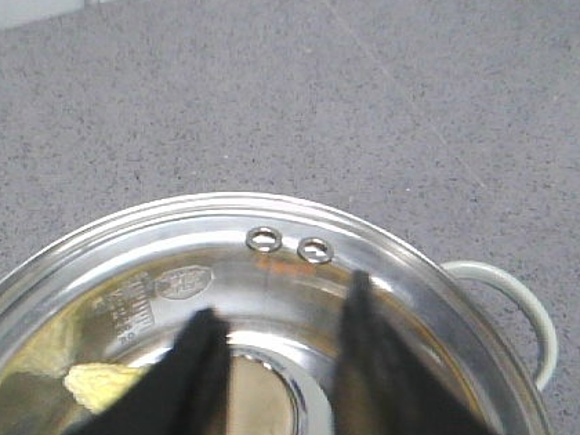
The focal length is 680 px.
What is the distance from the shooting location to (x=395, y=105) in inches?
21.34

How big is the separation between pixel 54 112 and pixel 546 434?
1.351ft

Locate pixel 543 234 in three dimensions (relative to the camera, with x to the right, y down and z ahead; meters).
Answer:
(0.179, 0.012, 0.479)

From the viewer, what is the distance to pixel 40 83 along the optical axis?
53.3 cm

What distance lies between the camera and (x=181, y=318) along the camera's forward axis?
333 millimetres

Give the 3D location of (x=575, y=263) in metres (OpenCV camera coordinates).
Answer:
(0.195, 0.031, 0.466)

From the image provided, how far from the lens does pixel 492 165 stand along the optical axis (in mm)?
512

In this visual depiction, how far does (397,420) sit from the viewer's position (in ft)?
0.28

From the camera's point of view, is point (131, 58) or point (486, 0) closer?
point (131, 58)

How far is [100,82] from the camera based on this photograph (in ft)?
1.76

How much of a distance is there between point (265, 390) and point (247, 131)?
1.102 ft

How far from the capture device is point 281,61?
56.5 cm

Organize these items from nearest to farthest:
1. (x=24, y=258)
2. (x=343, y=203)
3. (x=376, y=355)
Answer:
(x=376, y=355) < (x=24, y=258) < (x=343, y=203)

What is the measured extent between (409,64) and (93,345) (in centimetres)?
37.0

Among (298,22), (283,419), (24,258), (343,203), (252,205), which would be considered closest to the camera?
(283,419)

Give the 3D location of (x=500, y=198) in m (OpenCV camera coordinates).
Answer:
(0.154, -0.014, 0.494)

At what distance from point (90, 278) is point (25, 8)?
0.36 meters

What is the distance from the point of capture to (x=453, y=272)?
0.31 meters

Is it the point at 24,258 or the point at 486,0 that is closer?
the point at 24,258

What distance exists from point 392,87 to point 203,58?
15.8 centimetres

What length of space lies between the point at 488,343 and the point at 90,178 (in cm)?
31.5

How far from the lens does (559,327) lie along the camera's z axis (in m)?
0.44
